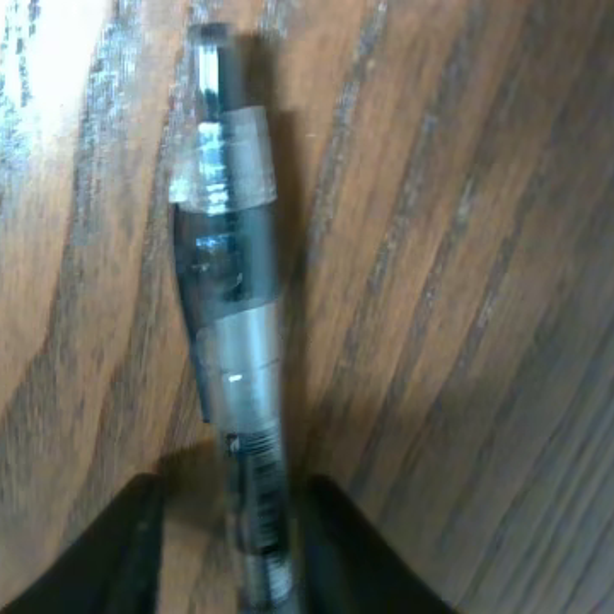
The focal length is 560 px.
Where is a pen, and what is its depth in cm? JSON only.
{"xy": [220, 181], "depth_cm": 7.1}
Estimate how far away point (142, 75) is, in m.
0.072
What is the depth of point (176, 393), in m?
0.091
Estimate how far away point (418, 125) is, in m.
0.074
